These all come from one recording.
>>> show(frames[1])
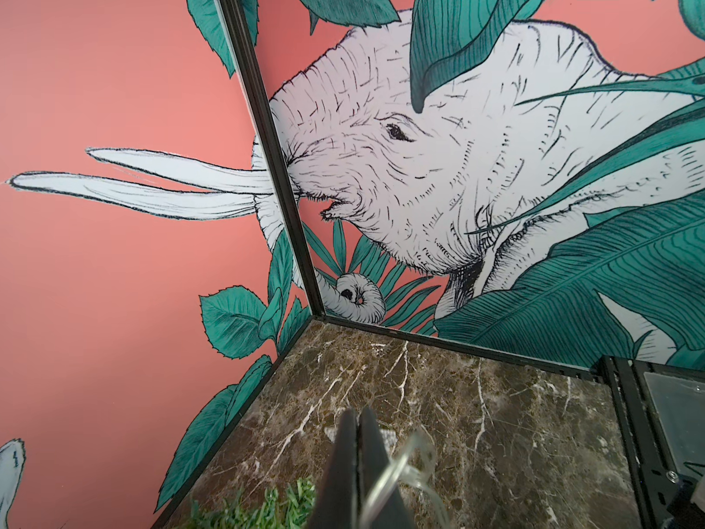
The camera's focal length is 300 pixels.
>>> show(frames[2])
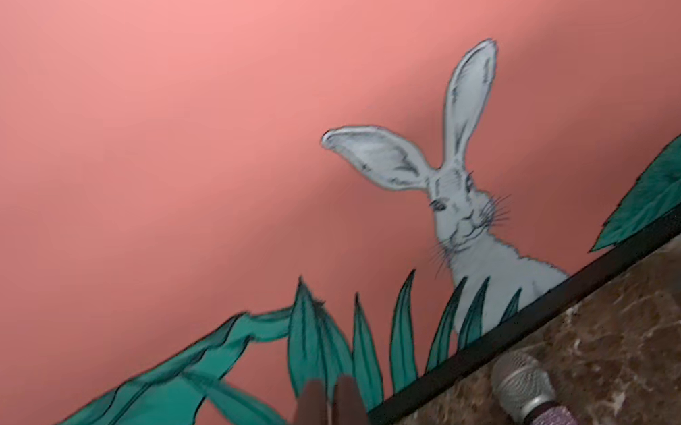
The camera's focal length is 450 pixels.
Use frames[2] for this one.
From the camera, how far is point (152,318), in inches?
Roughly 15.8 inches
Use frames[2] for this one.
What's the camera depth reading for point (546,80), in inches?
Roughly 16.0 inches
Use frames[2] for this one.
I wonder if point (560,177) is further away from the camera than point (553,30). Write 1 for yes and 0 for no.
1
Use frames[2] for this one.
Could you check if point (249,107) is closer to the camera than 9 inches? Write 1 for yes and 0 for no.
0
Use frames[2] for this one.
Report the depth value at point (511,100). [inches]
Roughly 16.0 inches
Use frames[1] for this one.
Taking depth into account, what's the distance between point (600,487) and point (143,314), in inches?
Roughly 31.1 inches
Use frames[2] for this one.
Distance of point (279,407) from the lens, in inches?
Roughly 19.7 inches
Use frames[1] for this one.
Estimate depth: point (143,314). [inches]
Roughly 20.7 inches
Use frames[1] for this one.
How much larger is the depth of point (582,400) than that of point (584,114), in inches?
Roughly 5.1 inches
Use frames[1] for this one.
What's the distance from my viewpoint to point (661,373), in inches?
Roughly 22.6 inches
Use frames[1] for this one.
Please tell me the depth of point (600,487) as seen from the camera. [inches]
Roughly 18.1 inches
